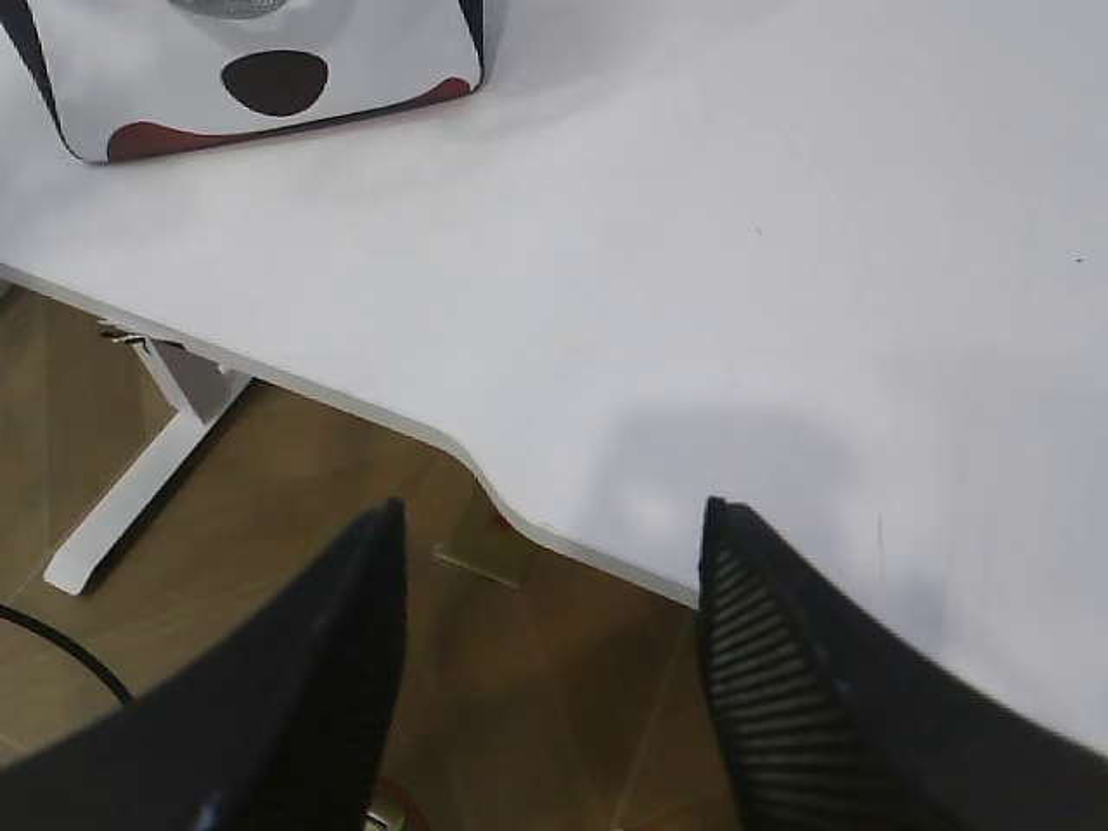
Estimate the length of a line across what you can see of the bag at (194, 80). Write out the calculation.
Real span ≈ 23.5 cm
Edges: (35, 80), (480, 80)
Span in the image = 480 - 35 = 445 px
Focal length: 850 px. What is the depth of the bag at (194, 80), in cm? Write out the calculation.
Distance from the camera = focal length × real span / span in the image = 850 × 23.5 / 445 = 44.9 cm
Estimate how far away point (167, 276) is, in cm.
42.5
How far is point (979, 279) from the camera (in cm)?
41.4
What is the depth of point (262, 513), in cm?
123.4
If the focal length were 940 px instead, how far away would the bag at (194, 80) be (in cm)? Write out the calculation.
Distance from the camera = focal length × real span / span in the image = 940 × 23.5 / 445 = 49.6 cm
